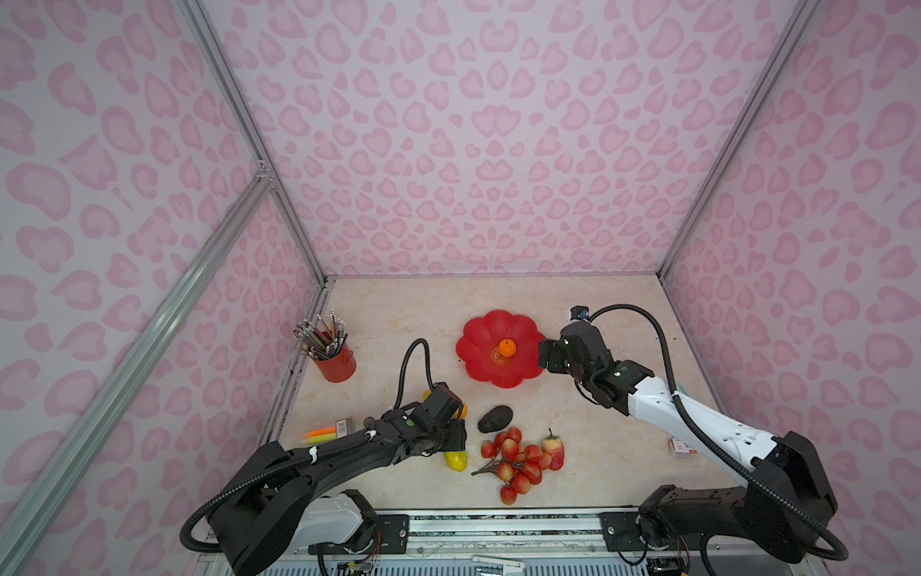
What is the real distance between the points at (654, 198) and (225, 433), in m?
1.270
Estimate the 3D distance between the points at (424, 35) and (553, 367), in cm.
75.5
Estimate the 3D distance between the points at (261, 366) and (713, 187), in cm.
131.6
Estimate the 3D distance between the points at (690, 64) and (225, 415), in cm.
130.5
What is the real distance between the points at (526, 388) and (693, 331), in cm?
58.9
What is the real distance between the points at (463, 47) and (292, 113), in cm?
43.3
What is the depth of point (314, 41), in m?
0.764
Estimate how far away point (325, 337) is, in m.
0.936
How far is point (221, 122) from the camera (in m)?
0.803
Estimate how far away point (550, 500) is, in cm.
79.5
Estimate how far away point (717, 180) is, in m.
0.968
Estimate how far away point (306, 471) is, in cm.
45.4
